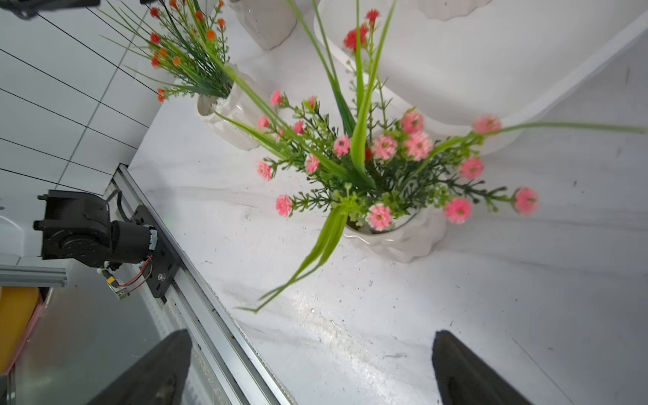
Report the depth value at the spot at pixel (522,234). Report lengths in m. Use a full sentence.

The camera is separated from the spot at pixel (522,234) by 0.201 m.

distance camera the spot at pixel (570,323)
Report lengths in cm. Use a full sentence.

The distance from the camera to the spot at pixel (570,323) is 17.6 cm.

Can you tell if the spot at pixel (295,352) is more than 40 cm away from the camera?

Nope

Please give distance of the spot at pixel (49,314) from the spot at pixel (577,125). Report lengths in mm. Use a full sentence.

The actual distance between the spot at pixel (49,314) and the spot at pixel (577,125) is close to 979 mm.

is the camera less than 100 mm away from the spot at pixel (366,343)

Nope

